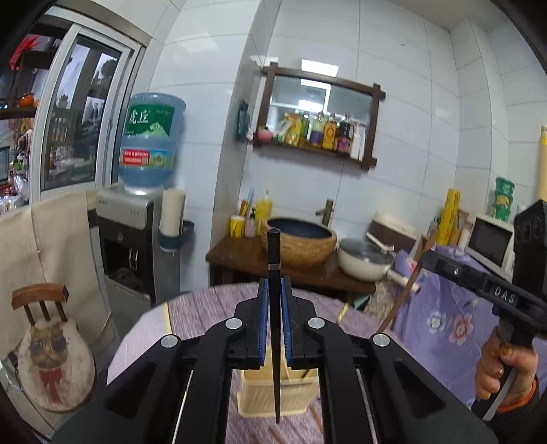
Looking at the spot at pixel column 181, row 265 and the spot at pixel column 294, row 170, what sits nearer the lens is the spot at pixel column 181, row 265.
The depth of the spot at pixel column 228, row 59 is 69.7 cm.
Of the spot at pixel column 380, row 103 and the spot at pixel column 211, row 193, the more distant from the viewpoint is the spot at pixel column 380, row 103.
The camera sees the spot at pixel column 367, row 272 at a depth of 82.7 cm.
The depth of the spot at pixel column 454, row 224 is 94.1 cm.
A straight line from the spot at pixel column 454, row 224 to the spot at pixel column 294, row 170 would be 107.5 cm long.
